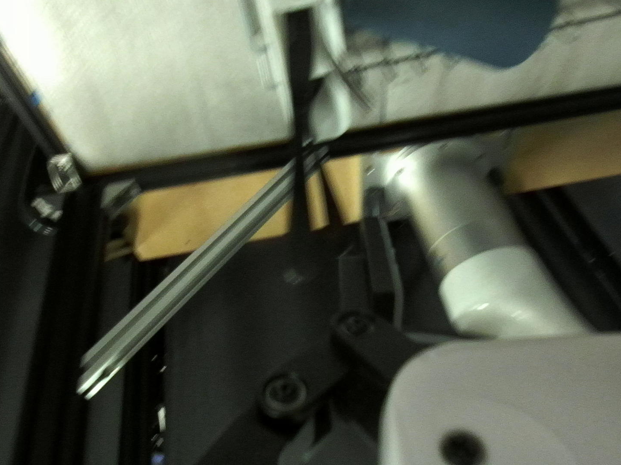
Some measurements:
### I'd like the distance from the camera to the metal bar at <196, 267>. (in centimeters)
approximately 40.0 centimetres

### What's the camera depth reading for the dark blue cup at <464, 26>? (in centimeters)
approximately 31.4 centimetres

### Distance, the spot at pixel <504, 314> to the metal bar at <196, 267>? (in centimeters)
approximately 27.1 centimetres

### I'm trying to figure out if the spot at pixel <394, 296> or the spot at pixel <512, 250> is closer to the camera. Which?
the spot at pixel <394, 296>

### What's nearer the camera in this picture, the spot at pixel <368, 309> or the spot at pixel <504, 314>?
the spot at pixel <368, 309>

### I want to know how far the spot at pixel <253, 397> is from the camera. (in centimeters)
approximately 78.3 centimetres

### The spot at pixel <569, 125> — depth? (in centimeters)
approximately 54.1 centimetres

